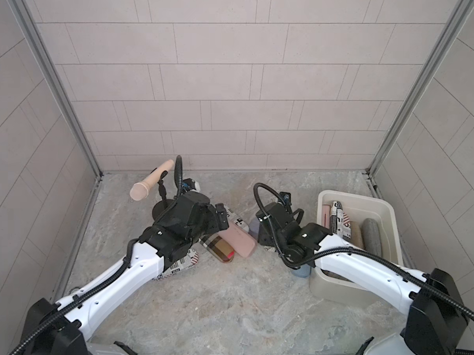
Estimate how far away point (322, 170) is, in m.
1.226
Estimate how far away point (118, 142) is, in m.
1.143
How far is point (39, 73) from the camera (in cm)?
89.6
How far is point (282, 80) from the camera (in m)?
0.956
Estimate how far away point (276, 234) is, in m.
0.624
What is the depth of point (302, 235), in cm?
59.6
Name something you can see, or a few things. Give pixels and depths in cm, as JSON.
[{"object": "brown plaid glasses case", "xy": [214, 242], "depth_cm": 96.4}, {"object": "black microphone stand", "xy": [162, 190], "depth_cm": 98.6}, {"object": "beige microphone head", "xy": [139, 190], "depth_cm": 82.4}]
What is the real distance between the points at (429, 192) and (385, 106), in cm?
33.5
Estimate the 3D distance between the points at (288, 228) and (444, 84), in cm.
71.2
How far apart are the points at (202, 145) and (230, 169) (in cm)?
17.4
